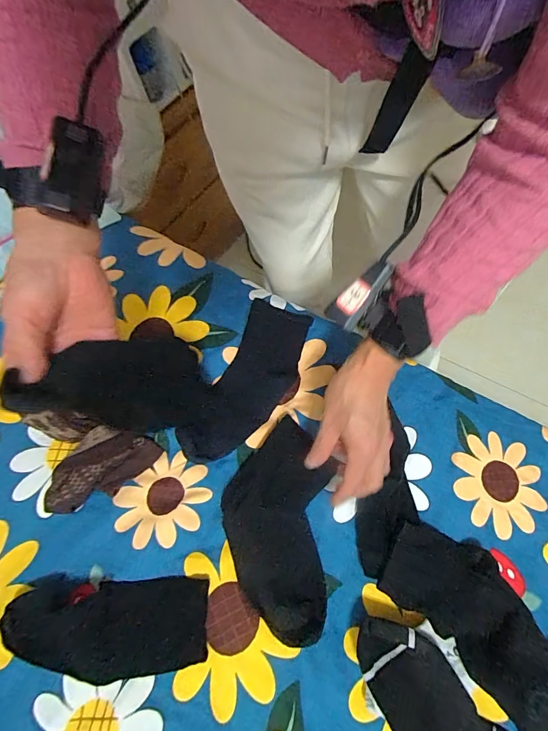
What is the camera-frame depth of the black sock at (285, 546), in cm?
40.8
